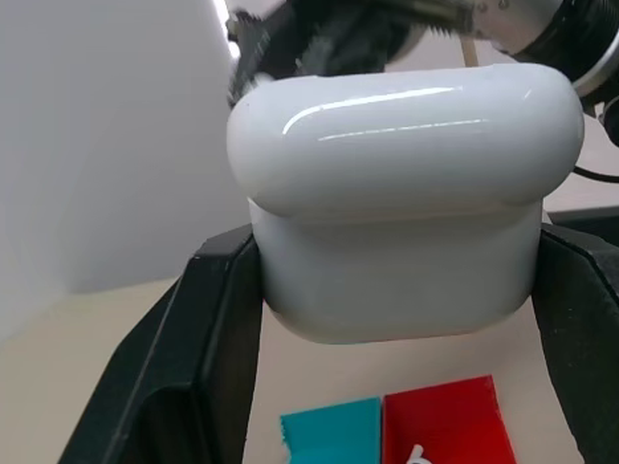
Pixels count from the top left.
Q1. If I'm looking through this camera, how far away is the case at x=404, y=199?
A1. The depth is 7.5 cm.

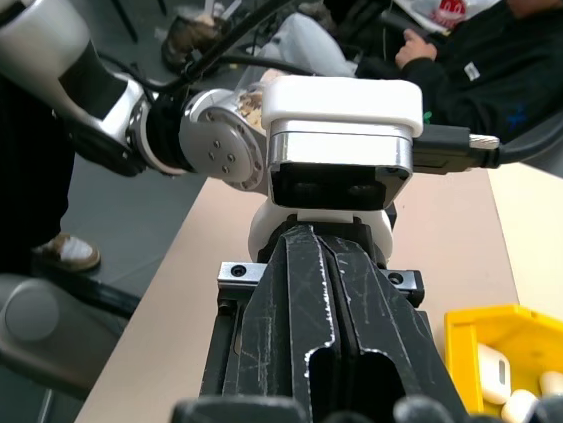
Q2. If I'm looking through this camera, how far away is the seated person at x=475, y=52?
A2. The depth is 94.6 cm.

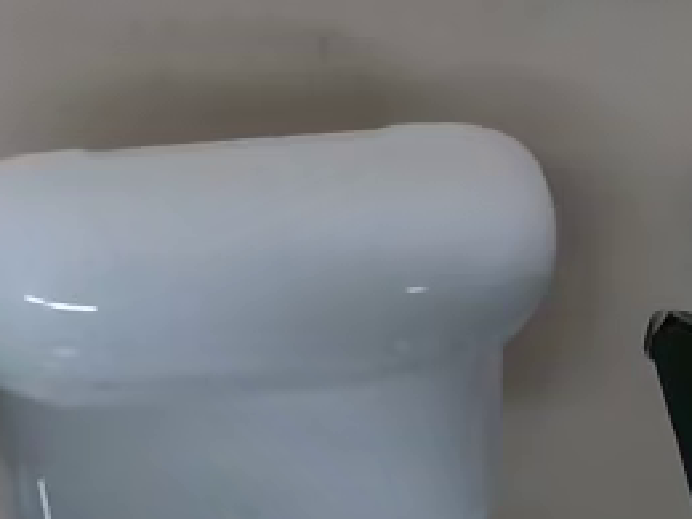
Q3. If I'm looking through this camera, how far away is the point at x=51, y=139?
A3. The depth is 9.5 cm.

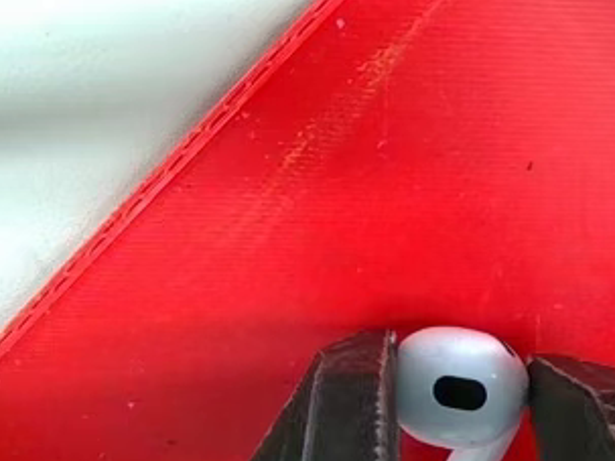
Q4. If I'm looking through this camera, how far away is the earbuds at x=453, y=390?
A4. The depth is 9.2 cm.

